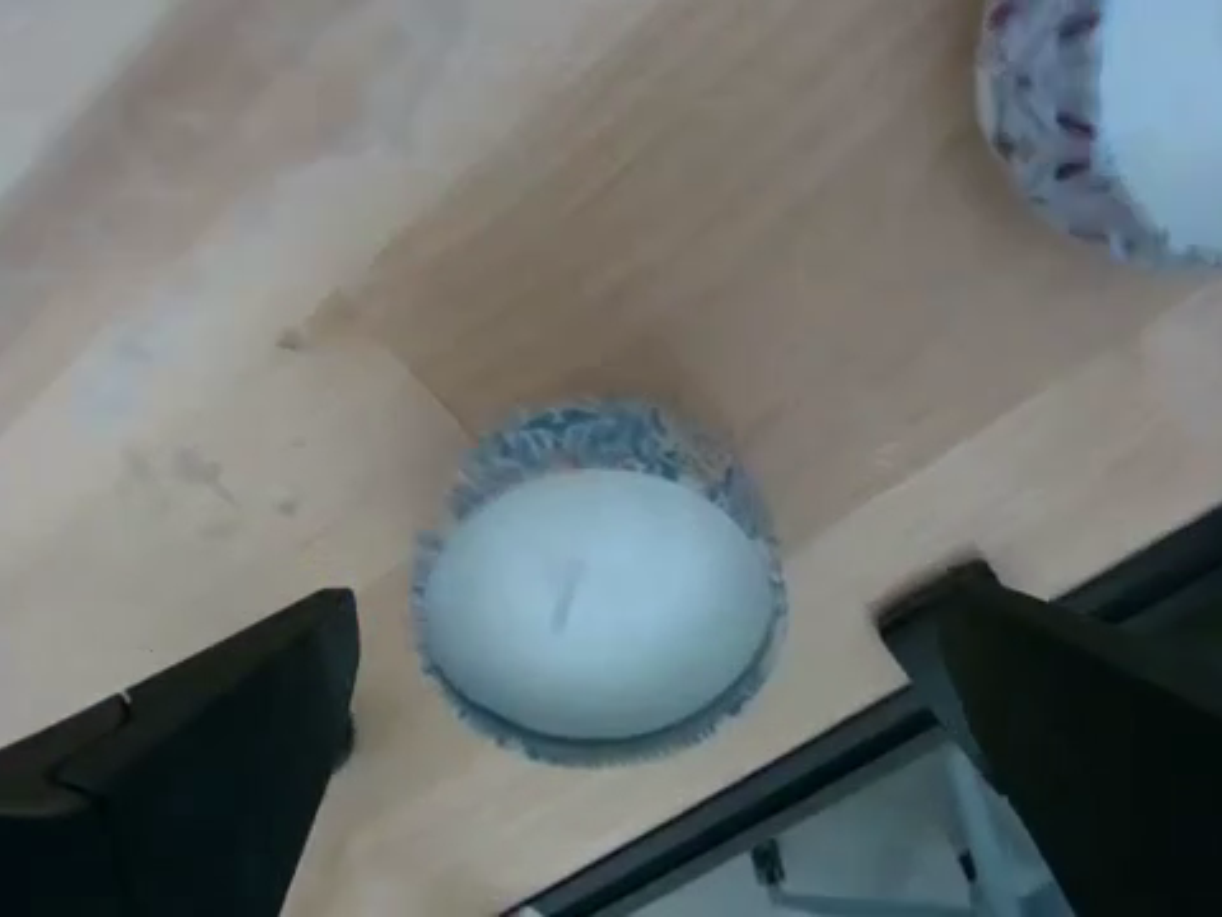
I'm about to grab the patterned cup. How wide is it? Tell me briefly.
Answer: About 2.3 inches.
